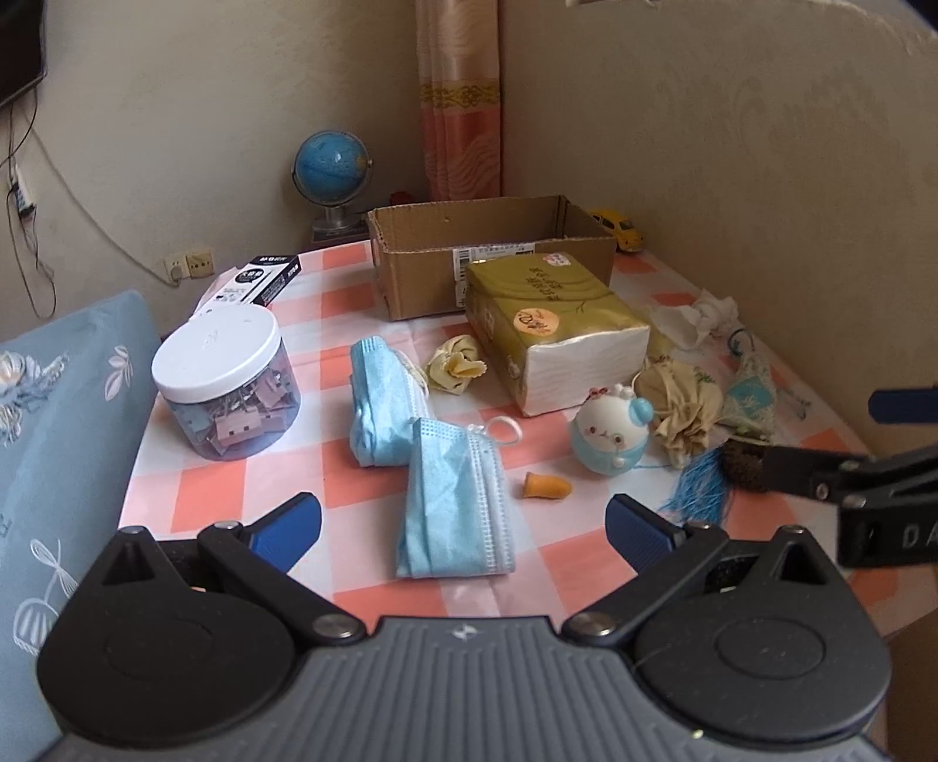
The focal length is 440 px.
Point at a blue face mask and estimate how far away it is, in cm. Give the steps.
Position in the image: (457, 530)
Edge pixels: (407, 494), (509, 499)
Span in the image = sqrt((509 - 407)^2 + (499 - 494)^2) = 102 px
Real span: about 5.1 cm
Depth = focal length * real span / span in the image = 440 * 5.1 / 102 = 22.0 cm
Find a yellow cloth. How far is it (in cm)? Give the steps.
Position in the image: (454, 363)
Edge pixels: (432, 387), (477, 345)
Span in the image = sqrt((477 - 432)^2 + (387 - 345)^2) = 62 px
Real span: about 4.4 cm
Depth = focal length * real span / span in the image = 440 * 4.4 / 62 = 31.2 cm
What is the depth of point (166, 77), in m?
0.777
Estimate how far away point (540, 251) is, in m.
0.375
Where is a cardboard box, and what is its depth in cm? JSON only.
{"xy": [418, 271], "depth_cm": 36.0}
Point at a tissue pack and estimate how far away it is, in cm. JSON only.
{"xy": [555, 334], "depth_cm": 26.8}
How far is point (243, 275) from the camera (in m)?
0.456
